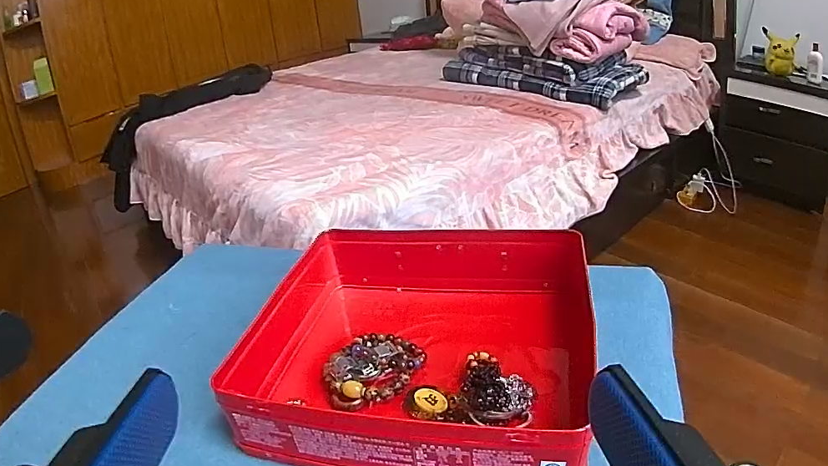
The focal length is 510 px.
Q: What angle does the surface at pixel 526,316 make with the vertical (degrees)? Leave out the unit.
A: 86
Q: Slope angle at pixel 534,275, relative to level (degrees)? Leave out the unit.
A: 89
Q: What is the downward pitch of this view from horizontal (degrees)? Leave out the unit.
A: 28
